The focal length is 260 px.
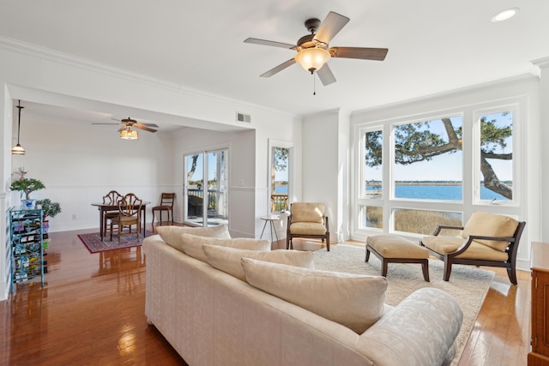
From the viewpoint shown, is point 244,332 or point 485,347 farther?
point 485,347

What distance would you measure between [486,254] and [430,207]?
1.59 metres

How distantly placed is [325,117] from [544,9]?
11.8ft

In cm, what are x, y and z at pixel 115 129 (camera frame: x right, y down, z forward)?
(-431, -146, 714)

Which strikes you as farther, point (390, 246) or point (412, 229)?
point (412, 229)

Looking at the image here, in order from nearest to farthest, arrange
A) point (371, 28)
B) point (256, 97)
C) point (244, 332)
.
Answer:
point (244, 332) → point (371, 28) → point (256, 97)

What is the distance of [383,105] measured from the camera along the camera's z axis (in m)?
5.14

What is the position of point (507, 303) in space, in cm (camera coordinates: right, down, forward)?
(240, 125, 272)

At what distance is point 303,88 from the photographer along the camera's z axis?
423 cm

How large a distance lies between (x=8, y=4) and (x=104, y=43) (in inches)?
29.7

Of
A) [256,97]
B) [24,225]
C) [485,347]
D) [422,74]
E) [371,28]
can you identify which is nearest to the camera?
[485,347]

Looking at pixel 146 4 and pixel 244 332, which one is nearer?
pixel 244 332

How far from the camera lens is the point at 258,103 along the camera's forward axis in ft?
16.5

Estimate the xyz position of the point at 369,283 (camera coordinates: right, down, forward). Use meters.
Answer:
(0.36, 0.38, 0.99)

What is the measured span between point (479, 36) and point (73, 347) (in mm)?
4607

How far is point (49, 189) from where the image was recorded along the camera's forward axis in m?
6.25

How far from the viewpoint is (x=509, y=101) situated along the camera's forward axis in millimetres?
3902

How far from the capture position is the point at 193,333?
5.31 ft

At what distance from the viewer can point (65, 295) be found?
2854mm

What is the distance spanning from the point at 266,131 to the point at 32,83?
3560mm

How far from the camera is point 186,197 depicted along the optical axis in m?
7.63

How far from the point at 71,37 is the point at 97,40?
0.24 m

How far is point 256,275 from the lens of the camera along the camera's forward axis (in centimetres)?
124
